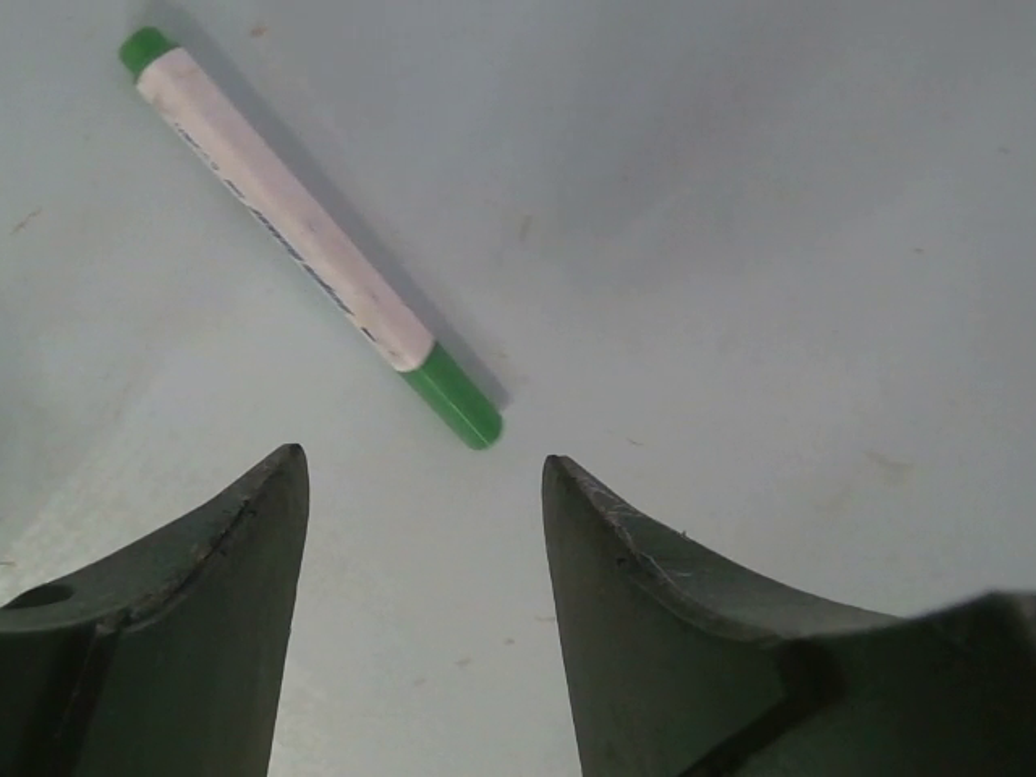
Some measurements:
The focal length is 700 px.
> What's your best estimate of how long the teal-capped marker is? In millimetres, please.
122
> Hey, how wide's the teal-capped marker? In millimetres, please.
12
> distance camera the teal-capped marker
In millimetres, please.
146
